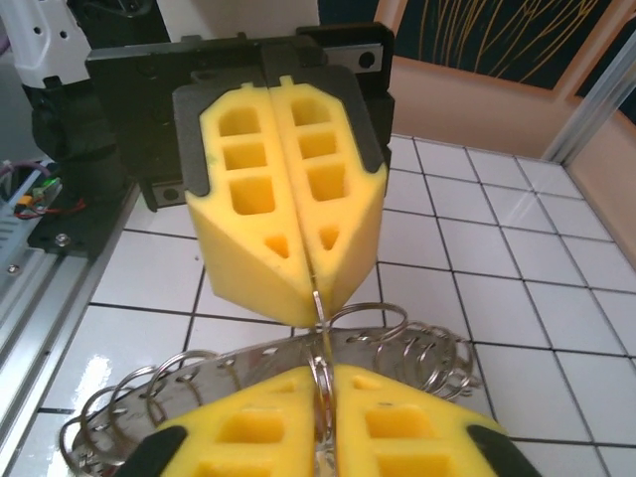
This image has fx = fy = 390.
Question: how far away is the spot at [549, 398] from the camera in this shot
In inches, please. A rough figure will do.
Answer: Approximately 16in

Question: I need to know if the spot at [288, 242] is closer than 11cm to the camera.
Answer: Yes

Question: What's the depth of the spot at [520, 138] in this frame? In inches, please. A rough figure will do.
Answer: Approximately 30in

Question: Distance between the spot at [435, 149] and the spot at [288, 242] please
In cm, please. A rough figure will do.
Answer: Approximately 66cm

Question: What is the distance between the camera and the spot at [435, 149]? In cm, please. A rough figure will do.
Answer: Approximately 69cm

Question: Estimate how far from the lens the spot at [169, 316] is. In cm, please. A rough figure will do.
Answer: Approximately 38cm

